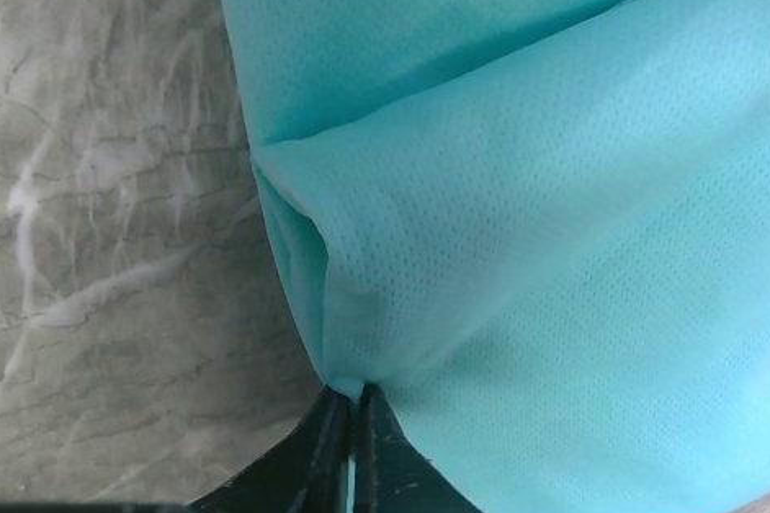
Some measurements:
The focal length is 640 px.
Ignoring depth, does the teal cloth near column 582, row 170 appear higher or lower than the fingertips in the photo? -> higher
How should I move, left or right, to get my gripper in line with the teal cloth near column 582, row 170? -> right
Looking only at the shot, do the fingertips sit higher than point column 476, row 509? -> yes
